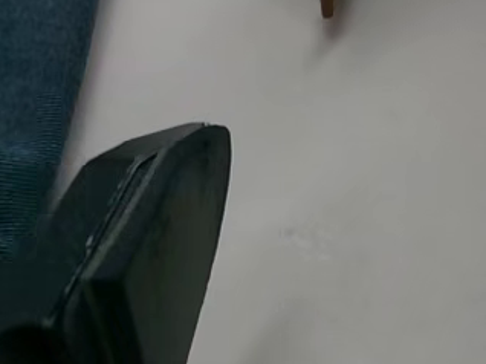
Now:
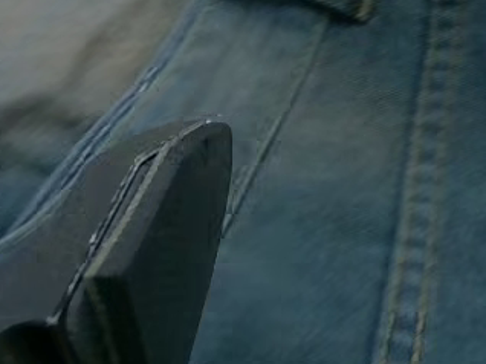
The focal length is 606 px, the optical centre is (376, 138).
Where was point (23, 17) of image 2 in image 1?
out of view
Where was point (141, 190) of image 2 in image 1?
on the gripper
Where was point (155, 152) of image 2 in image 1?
on the gripper
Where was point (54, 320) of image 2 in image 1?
on the gripper
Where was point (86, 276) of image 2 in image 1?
on the gripper
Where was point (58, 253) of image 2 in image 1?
on the gripper
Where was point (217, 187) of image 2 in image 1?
on the gripper
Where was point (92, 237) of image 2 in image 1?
on the gripper
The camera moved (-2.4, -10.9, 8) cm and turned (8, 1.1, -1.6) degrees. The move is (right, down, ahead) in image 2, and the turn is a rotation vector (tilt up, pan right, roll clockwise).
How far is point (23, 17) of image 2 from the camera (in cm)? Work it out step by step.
Same point in image 1: out of view, so can't triangulate
Depth ≈ 21.0 cm
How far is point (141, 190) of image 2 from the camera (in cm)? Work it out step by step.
Same point in image 1: it moves with the camera, so can't triangulate
Depth ≈ 7.0 cm
